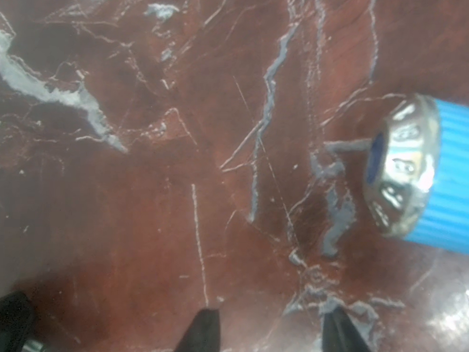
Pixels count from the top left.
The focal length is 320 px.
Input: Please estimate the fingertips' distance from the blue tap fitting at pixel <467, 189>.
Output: approx. 6.4 cm
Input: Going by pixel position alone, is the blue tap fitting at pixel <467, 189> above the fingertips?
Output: yes
